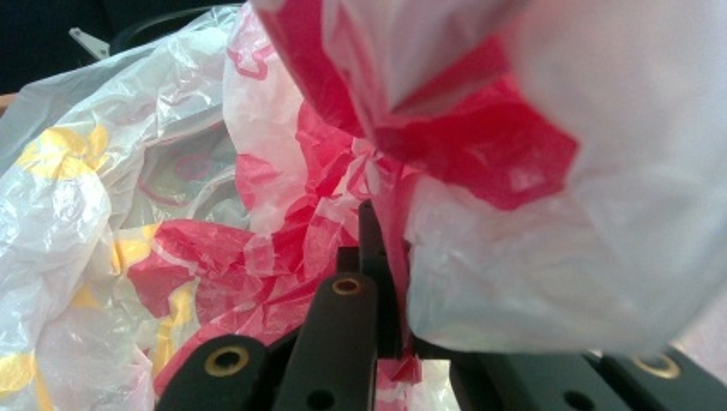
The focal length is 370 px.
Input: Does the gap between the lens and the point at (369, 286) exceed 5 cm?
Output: Yes.
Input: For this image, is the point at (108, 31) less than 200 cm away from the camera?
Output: Yes.
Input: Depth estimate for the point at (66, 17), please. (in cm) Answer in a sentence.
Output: The distance between the lens and the point at (66, 17) is 106.8 cm.
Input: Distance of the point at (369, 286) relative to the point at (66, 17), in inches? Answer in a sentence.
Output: Between the point at (66, 17) and the point at (369, 286), the distance is 56.1 in.
